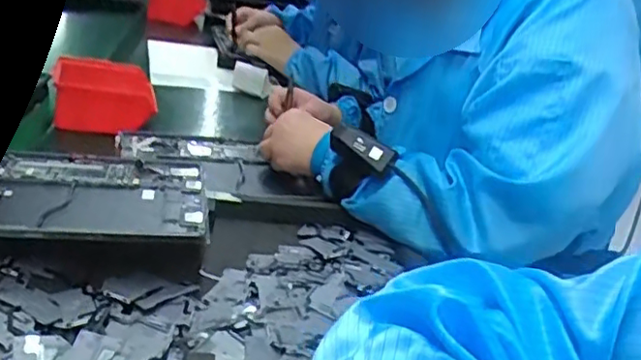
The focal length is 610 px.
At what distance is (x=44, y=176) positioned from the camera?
554mm

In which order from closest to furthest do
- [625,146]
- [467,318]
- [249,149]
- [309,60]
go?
[467,318] < [625,146] < [249,149] < [309,60]

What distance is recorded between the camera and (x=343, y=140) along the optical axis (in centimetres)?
62.0

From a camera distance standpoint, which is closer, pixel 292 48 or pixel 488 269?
pixel 488 269

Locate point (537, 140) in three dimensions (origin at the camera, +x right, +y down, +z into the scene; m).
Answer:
(0.193, -0.035, 0.543)

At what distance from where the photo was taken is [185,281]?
0.518 m

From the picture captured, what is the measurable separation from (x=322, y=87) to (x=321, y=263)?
557 mm

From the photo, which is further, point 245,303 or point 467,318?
point 245,303

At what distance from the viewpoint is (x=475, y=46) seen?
60.3 cm

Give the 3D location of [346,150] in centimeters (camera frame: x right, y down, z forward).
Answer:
(2.6, -3.0, 62.4)

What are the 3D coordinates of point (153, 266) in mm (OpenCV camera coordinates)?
(-143, 74, 521)

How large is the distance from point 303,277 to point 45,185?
24.4 centimetres

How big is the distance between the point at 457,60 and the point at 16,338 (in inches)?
18.96

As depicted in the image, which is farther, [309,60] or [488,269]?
[309,60]

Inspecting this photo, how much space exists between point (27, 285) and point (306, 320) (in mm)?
222

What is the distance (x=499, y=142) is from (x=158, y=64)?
0.862 meters

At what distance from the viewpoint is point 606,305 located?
0.273 meters

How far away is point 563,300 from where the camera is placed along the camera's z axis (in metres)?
0.280

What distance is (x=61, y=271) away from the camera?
1.662ft

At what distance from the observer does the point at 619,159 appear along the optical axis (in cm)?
65.4

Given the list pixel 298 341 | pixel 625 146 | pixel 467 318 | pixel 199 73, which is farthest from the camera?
pixel 199 73

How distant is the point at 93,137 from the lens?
802 millimetres

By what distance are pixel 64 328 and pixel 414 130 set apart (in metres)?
0.404
